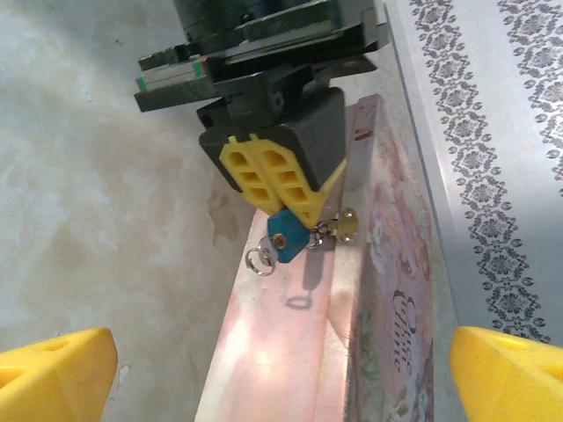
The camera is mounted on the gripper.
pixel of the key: <265, 257>
